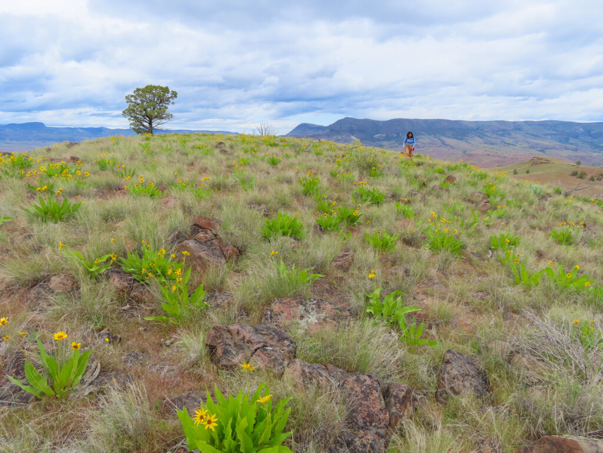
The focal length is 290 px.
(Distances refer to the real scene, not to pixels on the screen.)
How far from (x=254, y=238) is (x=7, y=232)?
3.13 metres

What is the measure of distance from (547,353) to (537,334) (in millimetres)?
236

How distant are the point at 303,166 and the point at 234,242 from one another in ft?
18.6

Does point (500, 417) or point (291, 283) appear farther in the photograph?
point (291, 283)

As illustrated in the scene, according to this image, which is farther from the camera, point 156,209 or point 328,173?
point 328,173

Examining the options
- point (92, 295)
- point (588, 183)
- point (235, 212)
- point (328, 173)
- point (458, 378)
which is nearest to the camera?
point (458, 378)

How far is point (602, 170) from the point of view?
31797mm

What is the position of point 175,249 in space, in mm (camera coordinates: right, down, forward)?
(-1537, 276, 3516)

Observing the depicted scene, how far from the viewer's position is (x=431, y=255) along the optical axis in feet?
15.4

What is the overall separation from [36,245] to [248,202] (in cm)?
313

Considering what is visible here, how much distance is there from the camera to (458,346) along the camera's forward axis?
263cm

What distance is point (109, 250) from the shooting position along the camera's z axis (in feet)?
11.0

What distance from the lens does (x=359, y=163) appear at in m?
10.1

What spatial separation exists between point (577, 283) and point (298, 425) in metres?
3.87

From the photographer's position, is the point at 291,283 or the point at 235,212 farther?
the point at 235,212

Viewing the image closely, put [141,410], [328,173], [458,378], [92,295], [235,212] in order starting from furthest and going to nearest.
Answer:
[328,173] → [235,212] → [92,295] → [458,378] → [141,410]

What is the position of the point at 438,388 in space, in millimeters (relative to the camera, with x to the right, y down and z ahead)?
(1061, 1252, 2238)

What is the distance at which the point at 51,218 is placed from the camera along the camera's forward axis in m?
3.95

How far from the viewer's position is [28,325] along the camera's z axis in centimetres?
234

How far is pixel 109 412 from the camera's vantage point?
5.41 feet

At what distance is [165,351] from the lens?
7.72ft

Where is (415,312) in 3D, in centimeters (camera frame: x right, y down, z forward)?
(123, 93, 313)

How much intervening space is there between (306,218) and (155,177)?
3.68 meters
